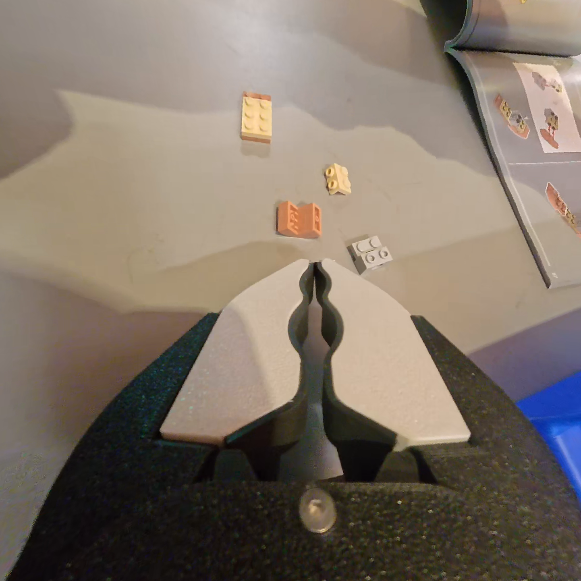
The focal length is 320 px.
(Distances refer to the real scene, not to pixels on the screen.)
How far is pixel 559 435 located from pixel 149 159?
0.21 metres

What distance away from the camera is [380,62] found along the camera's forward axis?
220mm

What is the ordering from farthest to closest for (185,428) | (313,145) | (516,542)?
1. (313,145)
2. (185,428)
3. (516,542)

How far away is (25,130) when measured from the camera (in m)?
0.16

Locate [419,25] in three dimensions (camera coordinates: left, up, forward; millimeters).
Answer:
(-101, 205, 240)

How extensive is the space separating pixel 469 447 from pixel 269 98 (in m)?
0.20

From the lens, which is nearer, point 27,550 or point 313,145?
point 27,550

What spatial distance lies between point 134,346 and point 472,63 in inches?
11.08

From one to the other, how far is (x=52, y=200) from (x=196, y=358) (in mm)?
124

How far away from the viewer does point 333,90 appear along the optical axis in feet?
0.67

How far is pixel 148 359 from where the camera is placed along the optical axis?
0.14m

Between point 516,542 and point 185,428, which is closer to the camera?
point 516,542

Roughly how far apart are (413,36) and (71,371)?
303 millimetres

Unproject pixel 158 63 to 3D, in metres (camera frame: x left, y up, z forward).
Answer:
(0.073, 0.128, 0.188)

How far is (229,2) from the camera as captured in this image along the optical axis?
0.694ft

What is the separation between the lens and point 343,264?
16.9cm

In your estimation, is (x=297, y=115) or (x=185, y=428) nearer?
(x=185, y=428)

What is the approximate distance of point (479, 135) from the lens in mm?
216

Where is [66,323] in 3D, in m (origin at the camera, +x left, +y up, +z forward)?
(0.090, -0.013, 0.141)

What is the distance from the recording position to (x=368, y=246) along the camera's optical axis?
0.17 m

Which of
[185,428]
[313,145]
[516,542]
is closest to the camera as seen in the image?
[516,542]

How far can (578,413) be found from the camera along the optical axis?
0.10 meters
